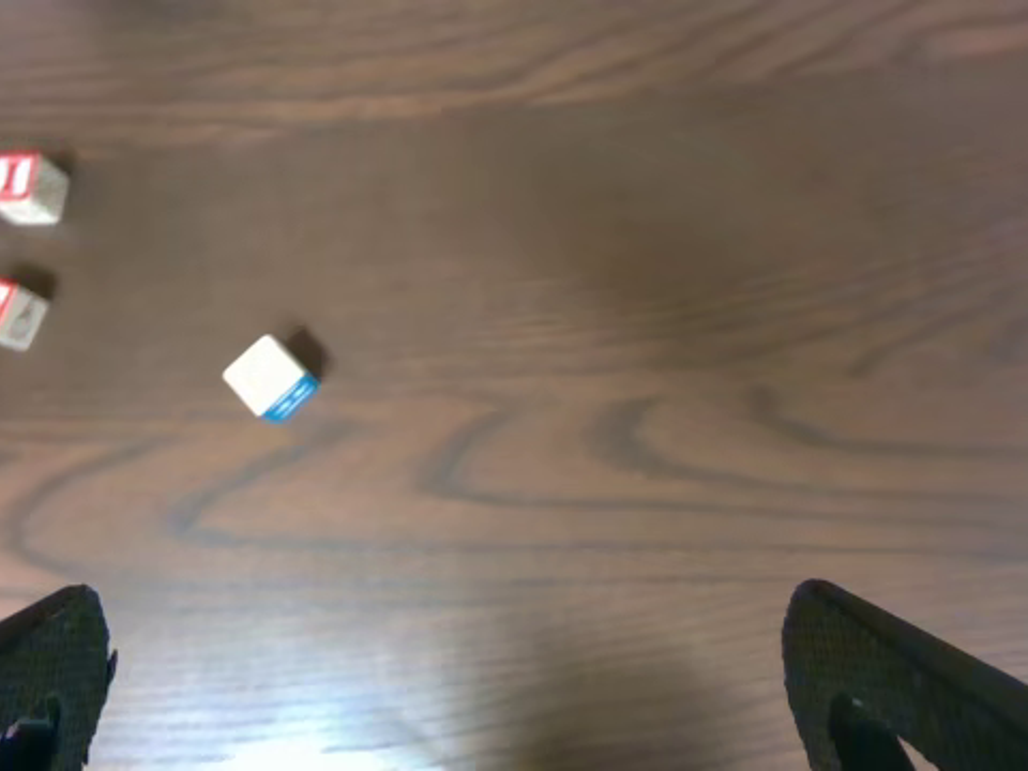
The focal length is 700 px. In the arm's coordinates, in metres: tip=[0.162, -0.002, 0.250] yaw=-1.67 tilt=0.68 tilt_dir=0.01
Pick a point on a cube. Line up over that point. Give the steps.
Cube: pixel (266, 378)
Spot straight below the gripper: (483, 581)
Gap right in the picture ≈ -0.108 m
Gap up in the picture ≈ 0.099 m
Picture right, in the arm's axes = (cos(yaw), sin(yaw)) = (cos(-1.67), sin(-1.67)) = (-0.099, -0.995)
Picture up, in the arm's axes = (-sin(yaw), cos(yaw)) = (0.995, -0.099)
Move = gap right × picture right + gap up × picture up = -0.108 × (-0.099, -0.995) + 0.099 × (0.995, -0.099) = (0.109, 0.098) m
New position = tip + move = (0.162, -0.002) + (0.109, 0.098) = (0.271, 0.096) m
Length of the move = √(0.109² + 0.098²) = 0.147 m
Lined up before the move (within 0.02 m)? 0.147 ≥ 0.02, so no
